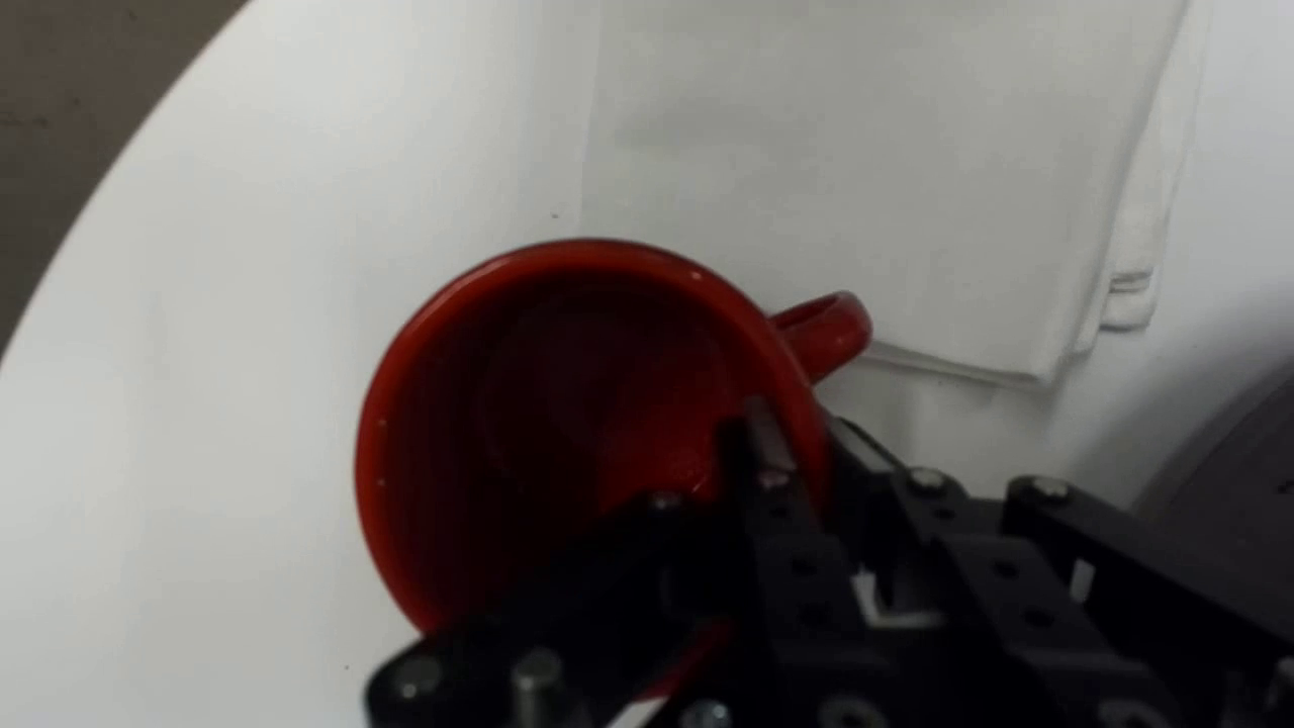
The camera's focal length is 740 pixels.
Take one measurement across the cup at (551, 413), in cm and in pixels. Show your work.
Real span: about 12.7 cm
Endpoints: (354, 482), (861, 307)
Span in pixels = sqrt((861 - 354)^2 + (482 - 307)^2) = 536 px
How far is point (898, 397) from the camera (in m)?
0.241
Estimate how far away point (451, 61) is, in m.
0.240
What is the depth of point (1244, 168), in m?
0.231
